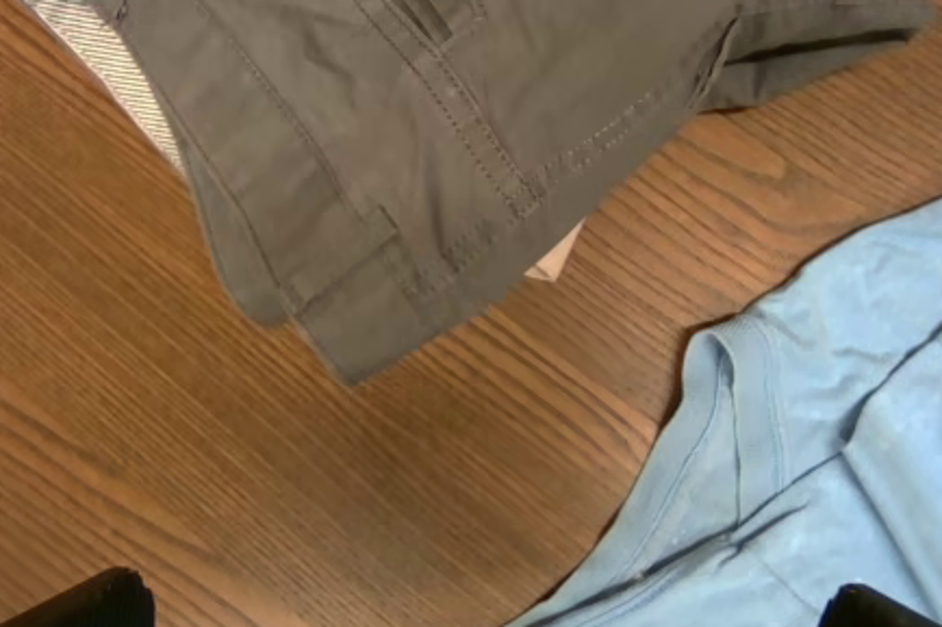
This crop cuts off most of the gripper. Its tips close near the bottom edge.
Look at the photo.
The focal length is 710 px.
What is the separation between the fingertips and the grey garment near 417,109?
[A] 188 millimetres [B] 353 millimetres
A
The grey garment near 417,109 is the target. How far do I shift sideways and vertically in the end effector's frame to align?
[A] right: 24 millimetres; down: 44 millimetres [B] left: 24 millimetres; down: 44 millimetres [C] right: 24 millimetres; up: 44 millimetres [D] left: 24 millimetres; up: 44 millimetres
D
